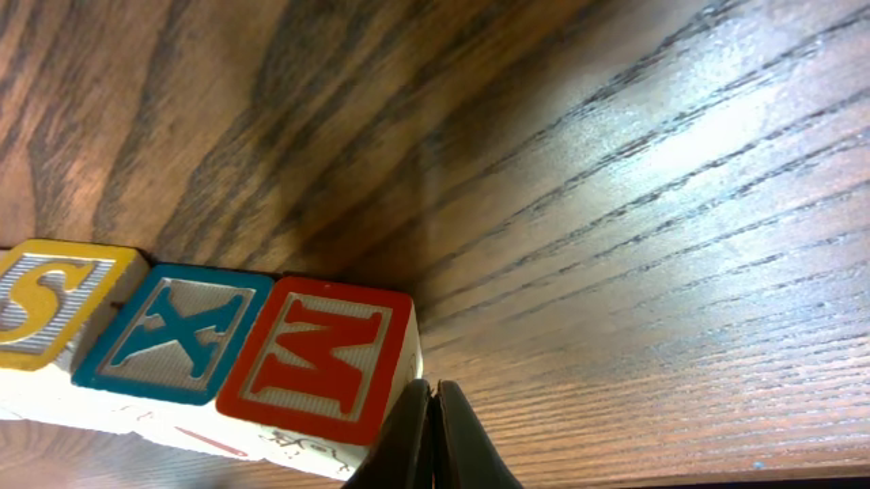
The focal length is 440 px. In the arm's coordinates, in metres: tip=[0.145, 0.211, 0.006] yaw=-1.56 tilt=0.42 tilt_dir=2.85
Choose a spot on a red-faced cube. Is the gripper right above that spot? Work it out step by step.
Red-faced cube: pixel (328, 364)
Where the gripper would land: (439, 338)
Gap right in the image ≈ -0.019 m
Gap up in the image ≈ 0.019 m (measured parallel to the ground, though from here the point appears below the landing spot)
Image right, in the arm's axes = (cos(yaw), sin(yaw)) = (cos(-1.56), sin(-1.56)) = (0.011, -1.000)
Image up, in the arm's axes = (-sin(yaw), cos(yaw)) = (1.000, 0.011)
Move = gap right · image right + gap up · image up = -0.019 · (0.011, -1.000) + 0.019 · (1.000, 0.011) = (0.019, 0.019) m
Goal = tip + move = (0.145, 0.211) + (0.019, 0.019) = (0.164, 0.230) m
Length of the move = √(0.019² + 0.019²) = 0.027 m
Lined up (within 0.02 m)? 0.027 ≥ 0.02, so no
